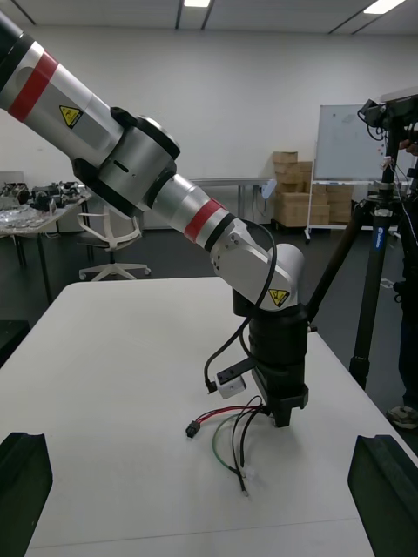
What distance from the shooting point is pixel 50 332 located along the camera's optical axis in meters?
0.873

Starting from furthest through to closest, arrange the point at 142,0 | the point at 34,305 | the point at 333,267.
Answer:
the point at 142,0 > the point at 34,305 > the point at 333,267

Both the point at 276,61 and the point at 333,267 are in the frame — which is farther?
the point at 276,61

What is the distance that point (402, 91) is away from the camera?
4.829 meters

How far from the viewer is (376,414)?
577 millimetres

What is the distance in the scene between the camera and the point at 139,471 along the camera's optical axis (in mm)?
476

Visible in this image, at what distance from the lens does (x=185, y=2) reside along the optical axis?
12.440 ft

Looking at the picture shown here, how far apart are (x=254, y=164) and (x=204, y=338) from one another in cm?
470.3

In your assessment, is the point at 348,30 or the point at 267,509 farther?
the point at 348,30

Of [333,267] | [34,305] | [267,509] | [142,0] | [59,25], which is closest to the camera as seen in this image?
[267,509]

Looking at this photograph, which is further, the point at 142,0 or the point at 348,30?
the point at 348,30

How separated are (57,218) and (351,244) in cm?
225.7

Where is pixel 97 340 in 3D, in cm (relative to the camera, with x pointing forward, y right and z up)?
(83.0, -25.8, -14.9)

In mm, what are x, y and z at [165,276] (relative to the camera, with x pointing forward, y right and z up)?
(3455, -385, 32)

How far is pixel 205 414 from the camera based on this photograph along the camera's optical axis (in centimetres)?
57.6

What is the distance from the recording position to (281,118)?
493.8 cm

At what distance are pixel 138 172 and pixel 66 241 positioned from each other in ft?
15.430

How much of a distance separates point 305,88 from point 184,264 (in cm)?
321.6

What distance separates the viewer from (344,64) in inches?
188.66

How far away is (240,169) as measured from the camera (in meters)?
5.090

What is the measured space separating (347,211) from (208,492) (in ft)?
16.660

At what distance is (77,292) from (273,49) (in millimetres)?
4971

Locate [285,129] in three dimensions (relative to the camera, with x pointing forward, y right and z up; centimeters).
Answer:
(498.8, 118.6, 220.3)
